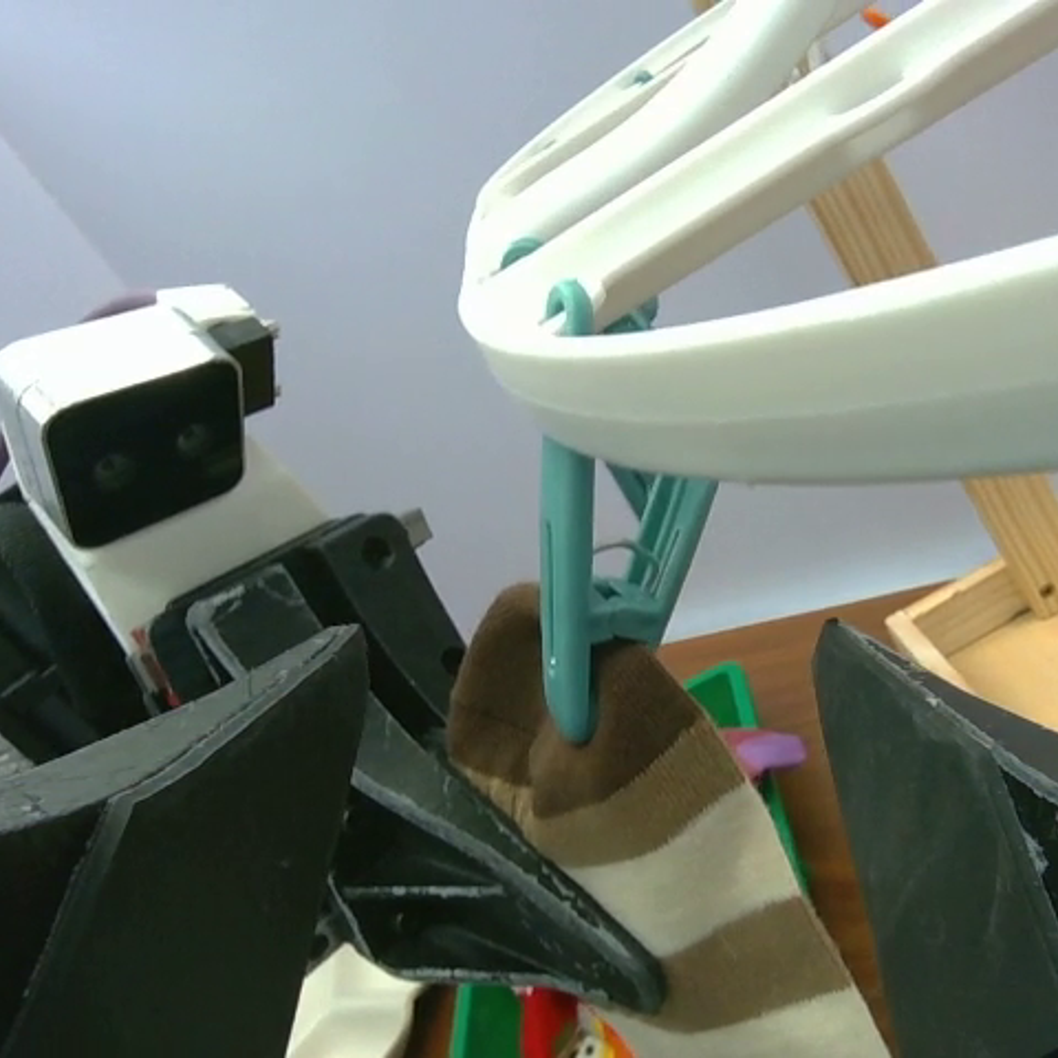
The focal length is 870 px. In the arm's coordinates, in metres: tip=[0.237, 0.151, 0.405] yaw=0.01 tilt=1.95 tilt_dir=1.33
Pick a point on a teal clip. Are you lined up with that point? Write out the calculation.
Teal clip: pixel (589, 611)
Spot straight below the gripper: (586, 646)
Gap right in the image ≈ 0.006 m
Gap up in the image ≈ -0.005 m (measured parallel to the ground, though from here the point appears above the landing spot)
Image right, in the arm's axes = (cos(yaw), sin(yaw)) = (cos(0.01), sin(0.01)) = (1.000, 0.010)
Image up, in the arm's axes = (-sin(yaw), cos(yaw)) = (-0.010, 1.000)
Move = gap right * image right + gap up * image up = 0.006 * (1.000, 0.010) + (-0.005) * (-0.010, 1.000) = (0.006, -0.005) m
Goal = tip + move = (0.237, 0.151) + (0.006, -0.005) = (0.243, 0.146) m
Distance to move = sqrt(0.006^2 + (-0.005)^2) = 0.008 m
Lined up (within 0.02 m)? 0.008 < 0.02, so yes
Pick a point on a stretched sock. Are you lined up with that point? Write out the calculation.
Stretched sock: pixel (649, 814)
Spot straight below the gripper: (586, 646)
Gap right in the image ≈ -0.005 m (measured parallel to the ground, though from here the point appears right of the landing spot)
Gap up in the image ≈ -0.012 m
Image right, in the arm's axes = (cos(yaw), sin(yaw)) = (cos(0.01), sin(0.01)) = (1.000, 0.010)
Image up, in the arm's axes = (-sin(yaw), cos(yaw)) = (-0.010, 1.000)
Move = gap right * image right + gap up * image up = -0.005 * (1.000, 0.010) + (-0.012) * (-0.010, 1.000) = (-0.005, -0.012) m
Goal = tip + move = (0.237, 0.151) + (-0.005, -0.012) = (0.232, 0.139) m
Distance to move = sqrt((-0.005)^2 + (-0.012)^2) = 0.013 m
Lined up (within 0.02 m)? 0.013 < 0.02, so yes
